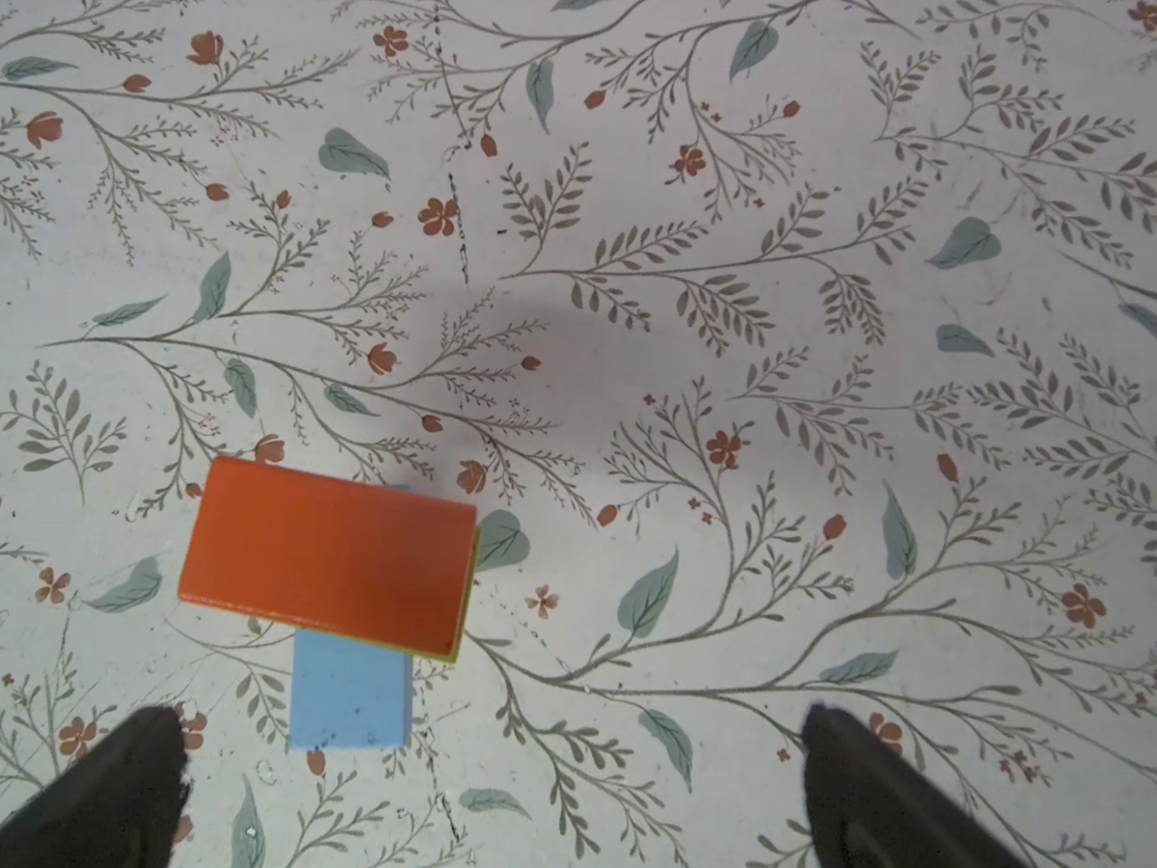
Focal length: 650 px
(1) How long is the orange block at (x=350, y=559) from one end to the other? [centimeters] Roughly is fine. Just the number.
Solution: 6
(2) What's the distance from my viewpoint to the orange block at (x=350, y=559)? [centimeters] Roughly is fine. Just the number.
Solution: 14
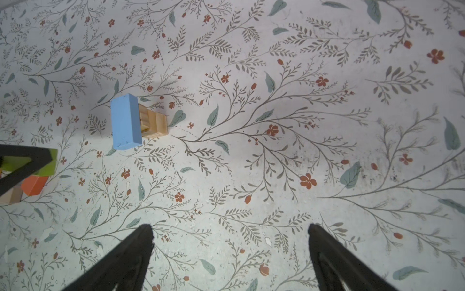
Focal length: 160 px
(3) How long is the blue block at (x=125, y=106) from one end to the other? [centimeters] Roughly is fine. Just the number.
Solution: 6
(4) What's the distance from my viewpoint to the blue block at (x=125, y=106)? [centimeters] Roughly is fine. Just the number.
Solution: 20
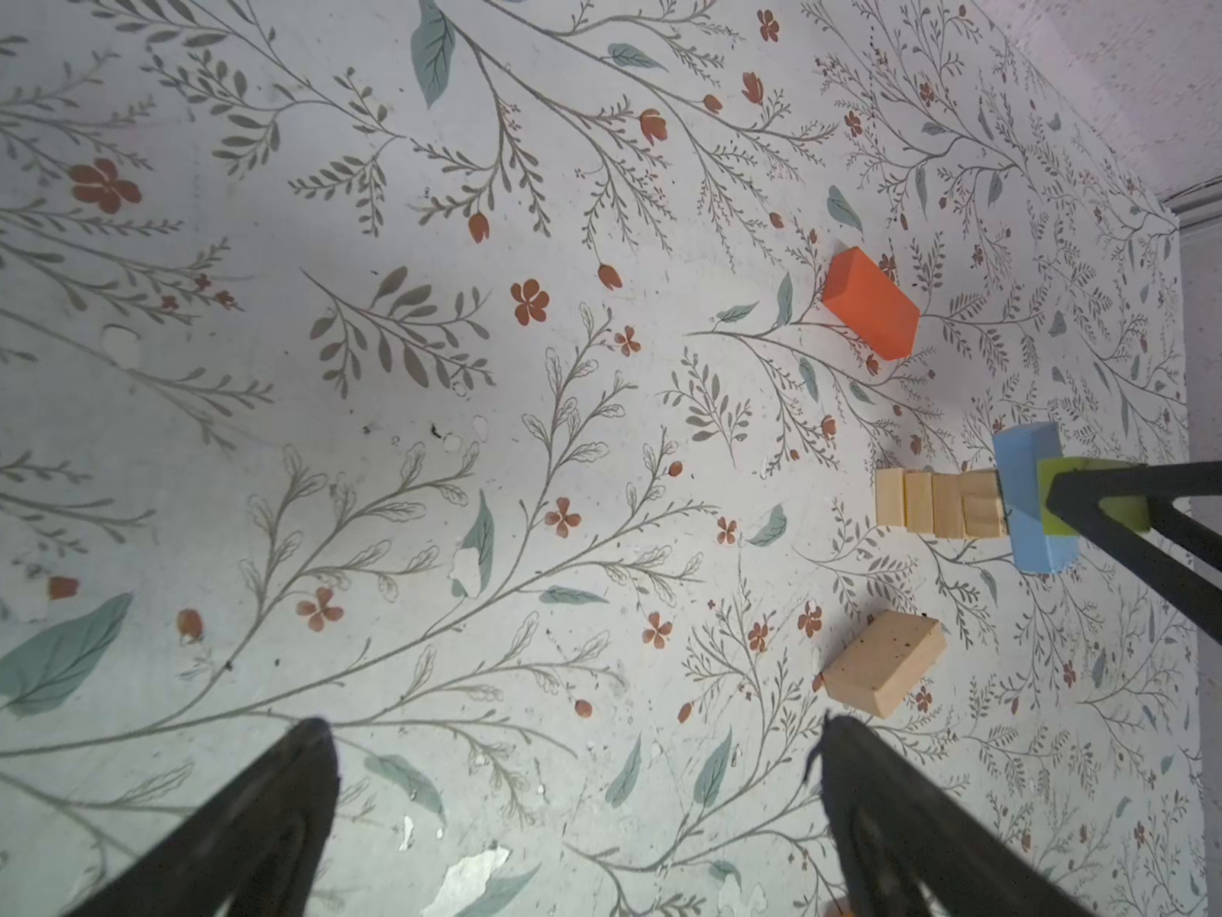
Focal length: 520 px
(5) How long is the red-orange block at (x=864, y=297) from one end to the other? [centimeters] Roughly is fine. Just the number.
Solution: 7
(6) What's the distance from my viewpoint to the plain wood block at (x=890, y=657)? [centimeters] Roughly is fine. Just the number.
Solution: 25
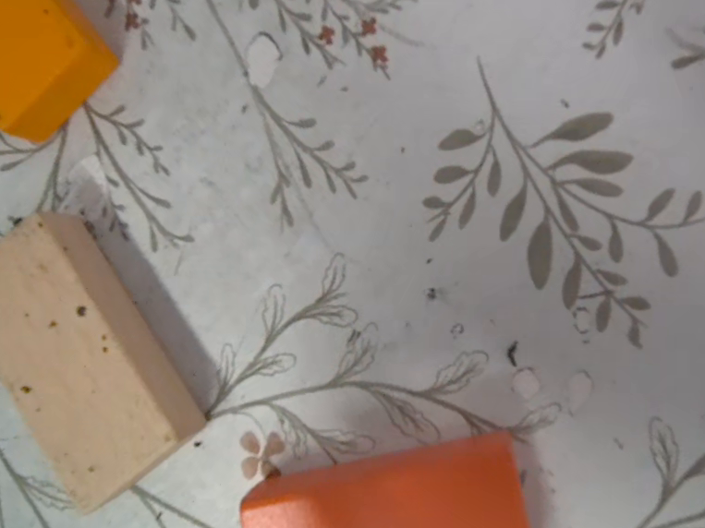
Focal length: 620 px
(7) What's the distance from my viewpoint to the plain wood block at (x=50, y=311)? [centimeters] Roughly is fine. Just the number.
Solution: 14
